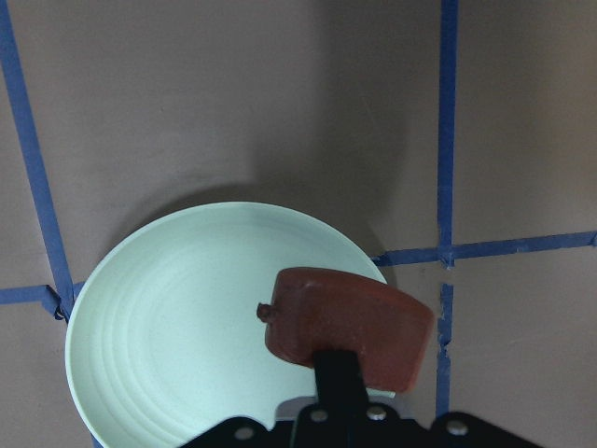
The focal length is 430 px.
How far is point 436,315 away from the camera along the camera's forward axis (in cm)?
29.6

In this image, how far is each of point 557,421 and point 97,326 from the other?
1.114 feet

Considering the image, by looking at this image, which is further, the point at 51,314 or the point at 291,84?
the point at 51,314

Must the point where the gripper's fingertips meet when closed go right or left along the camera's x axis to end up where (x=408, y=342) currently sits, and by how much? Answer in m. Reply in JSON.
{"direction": "right", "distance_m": 0.028}

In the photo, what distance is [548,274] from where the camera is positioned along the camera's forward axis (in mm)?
297

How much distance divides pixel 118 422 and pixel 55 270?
0.103 metres

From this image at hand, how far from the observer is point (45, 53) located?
23.1 centimetres

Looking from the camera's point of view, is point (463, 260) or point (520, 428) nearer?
point (463, 260)

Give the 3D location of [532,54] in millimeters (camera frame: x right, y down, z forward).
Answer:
(138, -102, 257)

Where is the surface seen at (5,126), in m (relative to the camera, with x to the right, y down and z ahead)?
(-0.164, -0.055, 0.239)

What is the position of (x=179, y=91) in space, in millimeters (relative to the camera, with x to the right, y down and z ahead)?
(-68, -76, 243)

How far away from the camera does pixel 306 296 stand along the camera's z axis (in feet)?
0.513

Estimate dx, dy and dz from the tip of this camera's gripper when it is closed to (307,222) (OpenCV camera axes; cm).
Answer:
(-0.9, -5.9, 8.6)

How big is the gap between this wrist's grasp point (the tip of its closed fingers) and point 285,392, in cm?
14.8

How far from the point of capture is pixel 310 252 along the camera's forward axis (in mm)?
265

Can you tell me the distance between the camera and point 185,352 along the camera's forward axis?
0.920 feet

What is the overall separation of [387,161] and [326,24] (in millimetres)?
86

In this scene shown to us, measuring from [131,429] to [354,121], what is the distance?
9.43 inches

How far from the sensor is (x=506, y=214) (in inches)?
11.11

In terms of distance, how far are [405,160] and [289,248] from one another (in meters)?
0.090

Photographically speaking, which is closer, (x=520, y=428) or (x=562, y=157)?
(x=562, y=157)

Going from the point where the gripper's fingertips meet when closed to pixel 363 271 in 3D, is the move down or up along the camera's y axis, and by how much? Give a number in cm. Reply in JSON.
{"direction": "up", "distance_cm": 3.0}

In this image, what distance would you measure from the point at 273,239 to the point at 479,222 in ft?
0.443

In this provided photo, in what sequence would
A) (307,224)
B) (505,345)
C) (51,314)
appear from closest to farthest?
(307,224), (51,314), (505,345)

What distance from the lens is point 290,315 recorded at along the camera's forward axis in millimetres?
158

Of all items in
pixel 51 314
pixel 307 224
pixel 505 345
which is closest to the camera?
pixel 307 224

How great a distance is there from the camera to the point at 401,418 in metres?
0.114
